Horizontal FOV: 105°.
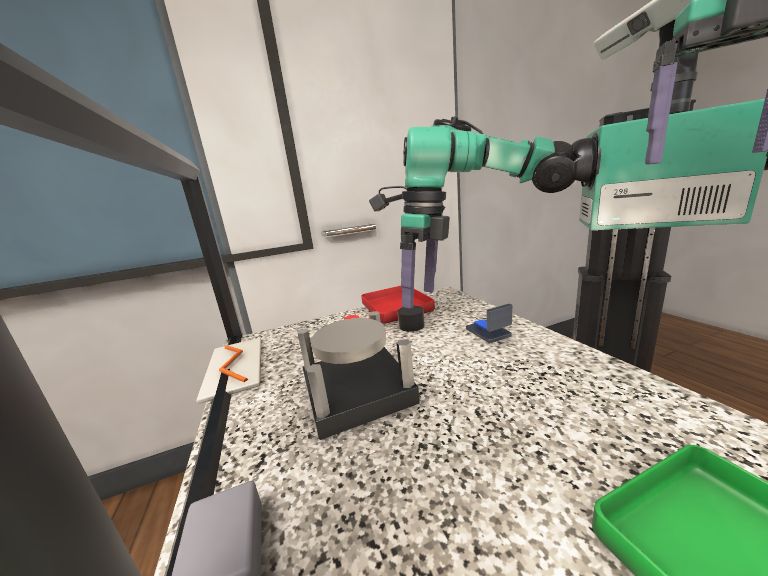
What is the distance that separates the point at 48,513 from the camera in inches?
2.86

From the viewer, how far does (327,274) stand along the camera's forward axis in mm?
1384

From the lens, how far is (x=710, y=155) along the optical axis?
543 millimetres

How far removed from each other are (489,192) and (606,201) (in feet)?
3.664

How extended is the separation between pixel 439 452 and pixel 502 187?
1.712m

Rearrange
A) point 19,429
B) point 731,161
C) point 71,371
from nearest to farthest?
point 19,429
point 731,161
point 71,371

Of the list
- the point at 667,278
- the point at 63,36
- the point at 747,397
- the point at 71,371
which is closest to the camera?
the point at 667,278

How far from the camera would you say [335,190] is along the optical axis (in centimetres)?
130.4

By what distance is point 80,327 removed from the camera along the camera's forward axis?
1.153 metres

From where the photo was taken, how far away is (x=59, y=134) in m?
0.178

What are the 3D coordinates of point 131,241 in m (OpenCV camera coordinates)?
(-0.948, -0.175, 1.113)

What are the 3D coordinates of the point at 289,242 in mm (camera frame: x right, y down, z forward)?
(-411, -198, 1288)

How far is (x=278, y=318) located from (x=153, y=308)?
1.613 feet

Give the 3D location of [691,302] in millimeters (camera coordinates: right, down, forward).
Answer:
(2312, 109, 2229)

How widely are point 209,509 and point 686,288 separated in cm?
315.1

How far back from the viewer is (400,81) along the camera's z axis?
1289 mm

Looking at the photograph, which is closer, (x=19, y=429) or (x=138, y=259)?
(x=19, y=429)

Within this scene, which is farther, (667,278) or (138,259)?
(138,259)

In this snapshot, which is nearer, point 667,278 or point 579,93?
point 667,278

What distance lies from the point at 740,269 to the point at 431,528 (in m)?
2.911

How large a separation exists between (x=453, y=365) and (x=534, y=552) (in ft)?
0.750

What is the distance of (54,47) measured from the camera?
924 mm

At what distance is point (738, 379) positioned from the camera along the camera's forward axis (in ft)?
5.271
